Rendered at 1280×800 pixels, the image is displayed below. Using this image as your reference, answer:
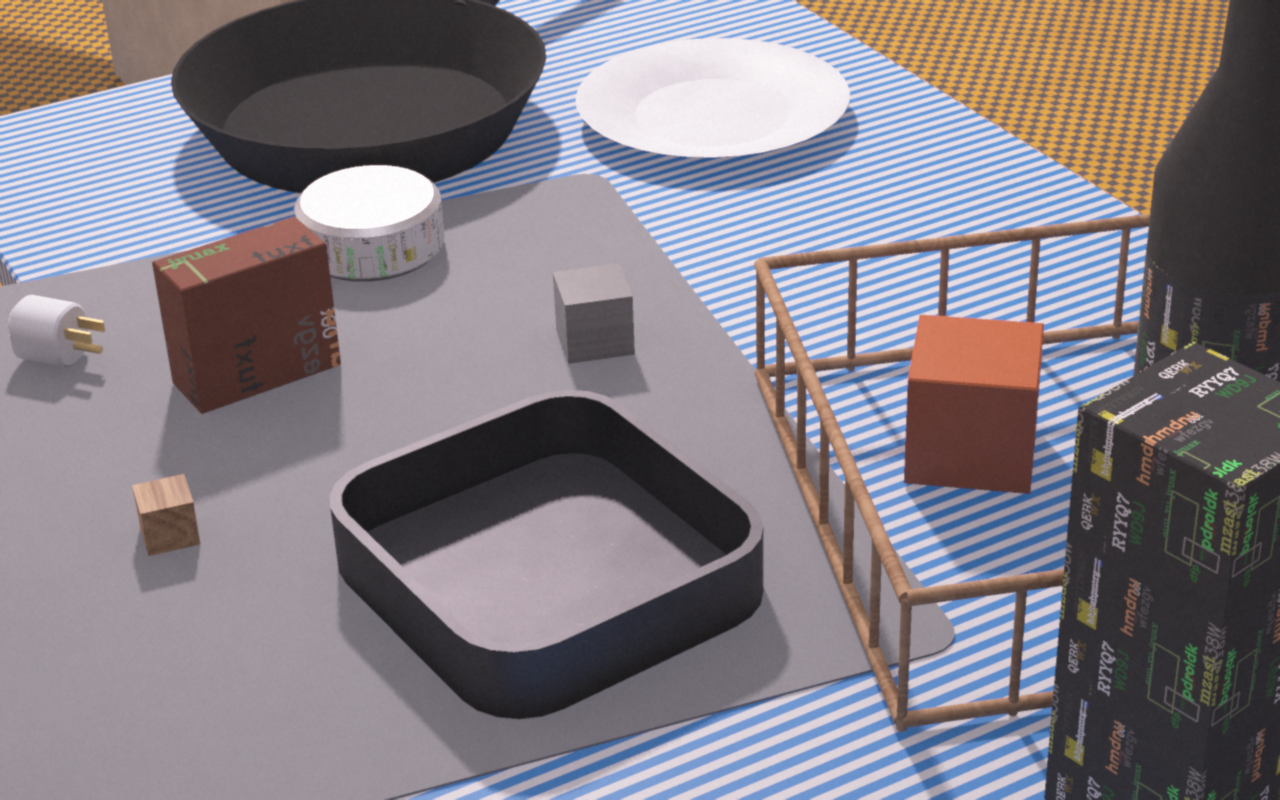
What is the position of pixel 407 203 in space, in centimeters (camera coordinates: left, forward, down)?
(13.4, 130.7, -11.3)

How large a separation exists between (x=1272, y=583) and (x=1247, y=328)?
18.5 cm

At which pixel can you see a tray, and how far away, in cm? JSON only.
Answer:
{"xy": [547, 551], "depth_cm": 107.5}

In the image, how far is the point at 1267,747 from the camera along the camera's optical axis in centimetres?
87.7

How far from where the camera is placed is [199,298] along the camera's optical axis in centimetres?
115.7

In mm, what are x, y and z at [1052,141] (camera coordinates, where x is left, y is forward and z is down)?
(-519, 2848, -325)

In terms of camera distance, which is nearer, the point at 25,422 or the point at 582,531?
the point at 582,531

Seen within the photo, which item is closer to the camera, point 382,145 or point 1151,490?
point 1151,490

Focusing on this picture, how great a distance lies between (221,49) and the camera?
4.927 ft

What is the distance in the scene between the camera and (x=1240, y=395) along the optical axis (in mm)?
826

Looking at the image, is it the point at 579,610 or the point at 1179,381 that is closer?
the point at 1179,381

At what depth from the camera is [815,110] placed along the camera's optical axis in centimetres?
145.0

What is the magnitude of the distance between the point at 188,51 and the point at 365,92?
0.119 meters

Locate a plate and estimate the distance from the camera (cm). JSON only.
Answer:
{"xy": [712, 97], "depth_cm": 148.7}

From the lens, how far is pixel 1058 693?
89.6 centimetres

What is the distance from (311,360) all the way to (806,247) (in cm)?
30.2

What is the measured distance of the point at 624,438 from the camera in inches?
43.89

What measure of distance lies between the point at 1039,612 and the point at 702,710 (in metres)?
0.168

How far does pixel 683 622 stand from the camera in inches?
39.57
